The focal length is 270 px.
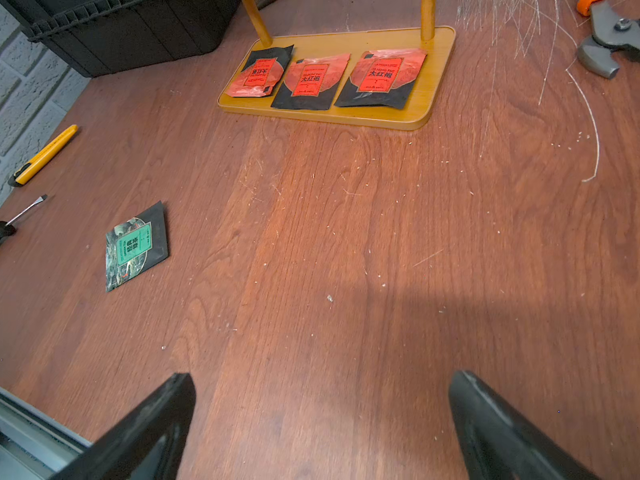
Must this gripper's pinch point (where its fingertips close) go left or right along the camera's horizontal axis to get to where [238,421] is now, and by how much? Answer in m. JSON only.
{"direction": "left", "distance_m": 0.067}

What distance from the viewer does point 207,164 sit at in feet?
1.174

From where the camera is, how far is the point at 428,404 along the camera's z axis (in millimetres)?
185

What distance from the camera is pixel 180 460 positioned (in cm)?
8.9

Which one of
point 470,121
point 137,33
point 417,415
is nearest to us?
point 417,415

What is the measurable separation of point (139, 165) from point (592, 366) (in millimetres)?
536

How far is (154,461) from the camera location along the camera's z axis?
0.081m

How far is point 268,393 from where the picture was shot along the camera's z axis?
21.9 cm

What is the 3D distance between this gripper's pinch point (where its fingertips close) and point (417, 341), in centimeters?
13.0

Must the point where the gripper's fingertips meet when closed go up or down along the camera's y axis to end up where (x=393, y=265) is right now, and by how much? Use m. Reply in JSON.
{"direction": "up", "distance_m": 0.029}

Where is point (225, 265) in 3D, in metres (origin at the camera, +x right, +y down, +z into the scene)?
(-0.098, 0.024, 0.283)

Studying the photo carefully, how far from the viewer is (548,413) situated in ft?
0.543

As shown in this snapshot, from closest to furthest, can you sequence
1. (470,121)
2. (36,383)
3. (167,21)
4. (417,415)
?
(417,415)
(470,121)
(36,383)
(167,21)

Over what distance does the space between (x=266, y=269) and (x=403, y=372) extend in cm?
14.7

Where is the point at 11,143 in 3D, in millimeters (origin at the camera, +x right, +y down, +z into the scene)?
(-661, -193, 579)

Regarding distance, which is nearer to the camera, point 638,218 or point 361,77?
point 638,218

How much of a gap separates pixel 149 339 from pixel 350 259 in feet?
0.708

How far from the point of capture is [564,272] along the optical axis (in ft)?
0.627

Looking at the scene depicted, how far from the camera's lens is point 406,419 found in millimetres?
186

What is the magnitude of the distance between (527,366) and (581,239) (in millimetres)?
97

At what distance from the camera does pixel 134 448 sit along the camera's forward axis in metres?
0.069

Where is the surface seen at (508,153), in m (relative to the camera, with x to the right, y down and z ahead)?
(0.169, -0.073, 0.238)

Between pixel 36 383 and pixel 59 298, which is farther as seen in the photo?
pixel 59 298

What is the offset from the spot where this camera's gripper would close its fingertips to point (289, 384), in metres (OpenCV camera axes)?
(-0.026, 0.058, 0.121)

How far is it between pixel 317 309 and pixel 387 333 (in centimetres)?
6.1

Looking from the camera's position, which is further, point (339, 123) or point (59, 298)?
point (59, 298)

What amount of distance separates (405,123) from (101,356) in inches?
15.26
